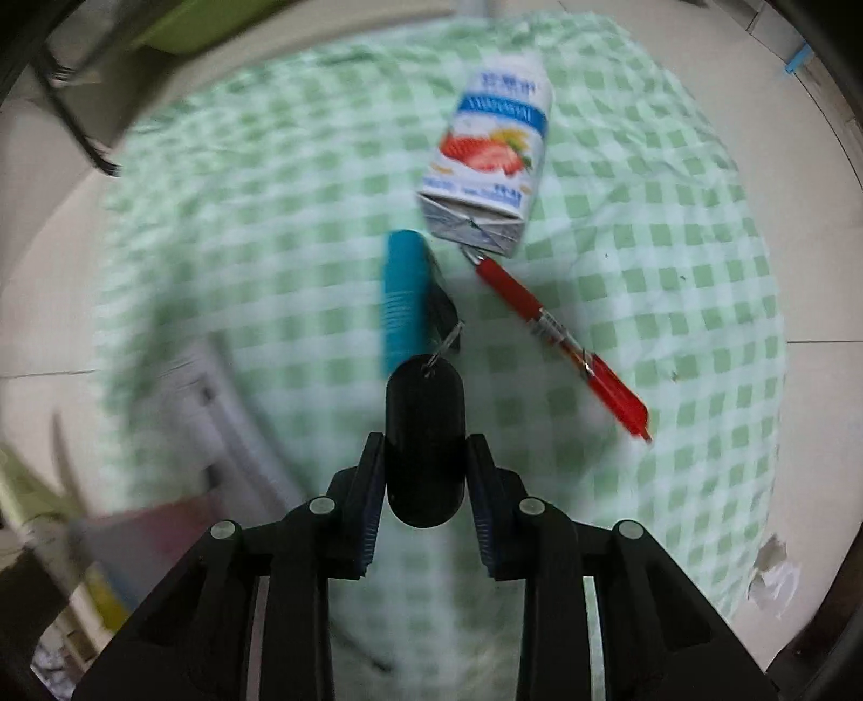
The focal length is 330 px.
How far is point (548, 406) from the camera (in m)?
0.146
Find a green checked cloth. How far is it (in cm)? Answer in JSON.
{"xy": [675, 259], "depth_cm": 13.2}
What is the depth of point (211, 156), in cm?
16.9
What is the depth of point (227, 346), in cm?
16.9
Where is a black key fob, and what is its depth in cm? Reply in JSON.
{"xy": [425, 442], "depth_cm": 11.1}
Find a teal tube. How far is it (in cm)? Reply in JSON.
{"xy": [402, 302], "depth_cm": 13.7}
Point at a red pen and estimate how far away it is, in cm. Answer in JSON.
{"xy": [561, 345], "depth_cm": 14.5}
